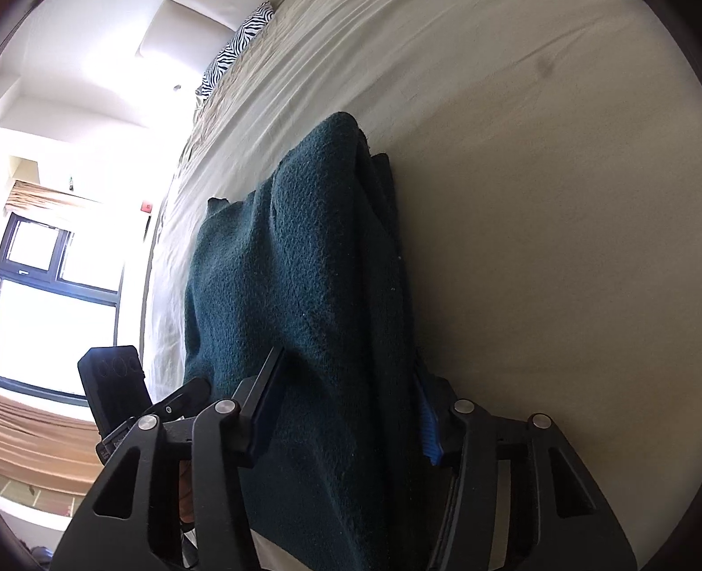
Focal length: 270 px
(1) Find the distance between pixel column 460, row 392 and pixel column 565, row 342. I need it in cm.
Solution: 5.9 cm
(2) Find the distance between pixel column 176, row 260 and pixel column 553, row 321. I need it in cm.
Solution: 73.0 cm
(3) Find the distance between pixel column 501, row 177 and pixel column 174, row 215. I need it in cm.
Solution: 92.3 cm
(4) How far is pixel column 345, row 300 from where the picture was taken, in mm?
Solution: 117 mm
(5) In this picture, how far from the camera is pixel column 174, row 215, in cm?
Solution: 74.9 cm
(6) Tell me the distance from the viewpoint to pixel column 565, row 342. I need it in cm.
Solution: 9.5 cm
